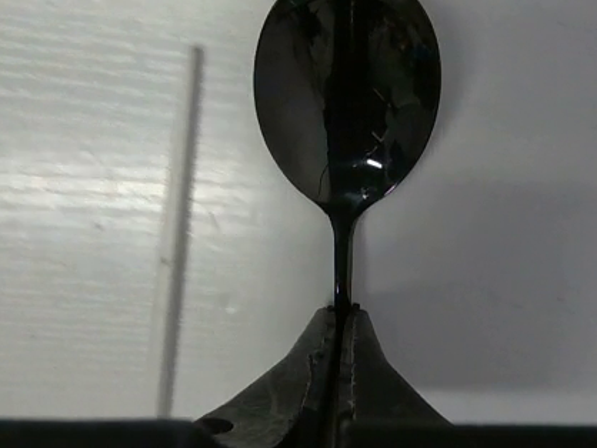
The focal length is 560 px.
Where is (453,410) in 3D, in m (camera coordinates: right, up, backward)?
(0.046, -0.055, -0.158)

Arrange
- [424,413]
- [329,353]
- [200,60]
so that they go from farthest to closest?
[200,60] → [329,353] → [424,413]

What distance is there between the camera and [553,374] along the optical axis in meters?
0.151

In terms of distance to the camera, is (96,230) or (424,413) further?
(96,230)

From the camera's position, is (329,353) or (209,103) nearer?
(329,353)

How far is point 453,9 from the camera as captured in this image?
122 millimetres

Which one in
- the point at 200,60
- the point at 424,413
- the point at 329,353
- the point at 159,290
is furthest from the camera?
the point at 159,290

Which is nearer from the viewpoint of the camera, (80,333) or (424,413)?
(424,413)

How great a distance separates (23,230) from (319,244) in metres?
0.075

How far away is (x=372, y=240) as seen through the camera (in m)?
0.142

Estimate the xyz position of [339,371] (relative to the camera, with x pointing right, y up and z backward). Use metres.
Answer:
(0.007, -0.027, -0.101)

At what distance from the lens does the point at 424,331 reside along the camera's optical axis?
150mm

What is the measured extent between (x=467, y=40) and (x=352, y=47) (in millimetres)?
28

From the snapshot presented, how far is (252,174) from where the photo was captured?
0.139 m

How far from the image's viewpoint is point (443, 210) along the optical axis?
13.8cm

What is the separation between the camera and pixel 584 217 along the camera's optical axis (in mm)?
135

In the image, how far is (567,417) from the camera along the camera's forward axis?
156mm

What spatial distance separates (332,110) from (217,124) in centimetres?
3.0

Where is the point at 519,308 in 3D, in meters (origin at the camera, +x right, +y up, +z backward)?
(0.060, -0.023, -0.145)

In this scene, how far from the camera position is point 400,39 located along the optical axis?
11.7 centimetres

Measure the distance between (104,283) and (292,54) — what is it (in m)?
0.078

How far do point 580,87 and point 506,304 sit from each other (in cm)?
5.8
